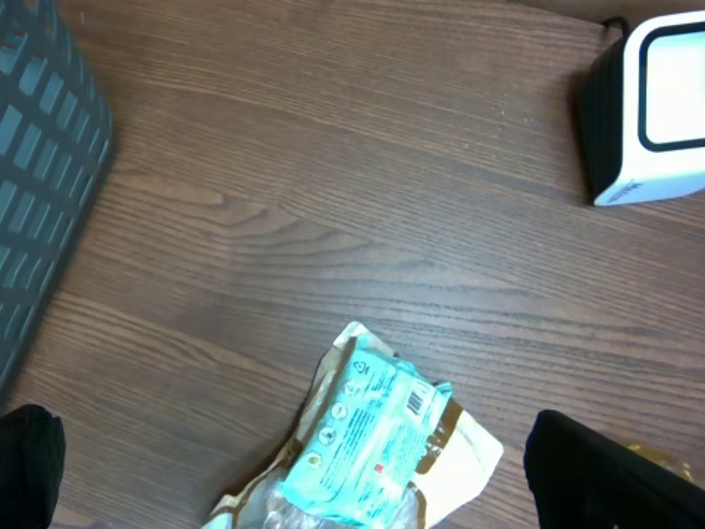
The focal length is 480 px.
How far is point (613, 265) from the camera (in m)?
0.392
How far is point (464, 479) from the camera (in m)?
0.357
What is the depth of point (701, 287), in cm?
38.7
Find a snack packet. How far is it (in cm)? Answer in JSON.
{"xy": [389, 456], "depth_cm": 33.2}
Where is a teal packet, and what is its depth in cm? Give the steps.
Position in the image: (353, 469)
Endpoints: (321, 414), (416, 463)
Span in the image = √((416 − 321)² + (463 − 414)²) = 107 px
True span ≈ 7.4 cm
Distance = focal length × true span / span in the image = 480 × 7.4 / 107 = 33.2 cm
